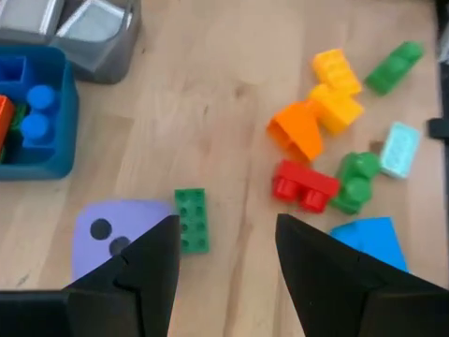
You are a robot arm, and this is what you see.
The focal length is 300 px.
[INFO] remaining end effector advance to the blue brick @ (398, 153): 235 mm
[INFO] remaining end effector advance to the yellow brick @ (331, 66): 290 mm
[INFO] fingertip line-up move for the yellow brick @ (331, 66): right by 150 mm, up by 50 mm
[INFO] the blue brick @ (398, 153) horizontal side vs hand: right
